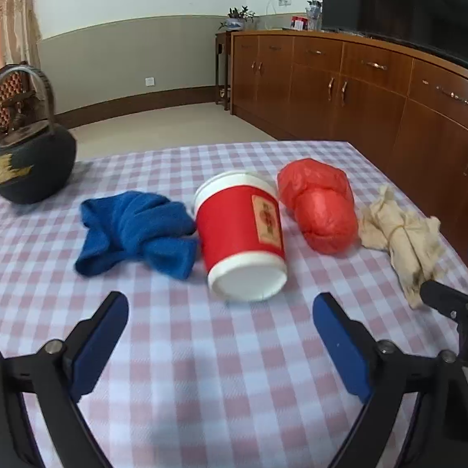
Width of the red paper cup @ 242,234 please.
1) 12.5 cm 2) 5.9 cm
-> 2)
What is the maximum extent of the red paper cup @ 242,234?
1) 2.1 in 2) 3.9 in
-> 2)
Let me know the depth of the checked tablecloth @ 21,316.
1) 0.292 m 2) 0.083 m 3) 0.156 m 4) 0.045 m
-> 3)
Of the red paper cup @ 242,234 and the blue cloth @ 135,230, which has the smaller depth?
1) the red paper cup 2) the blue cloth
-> 1)
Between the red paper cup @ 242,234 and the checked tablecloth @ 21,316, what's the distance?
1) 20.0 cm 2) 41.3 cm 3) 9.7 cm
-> 1)
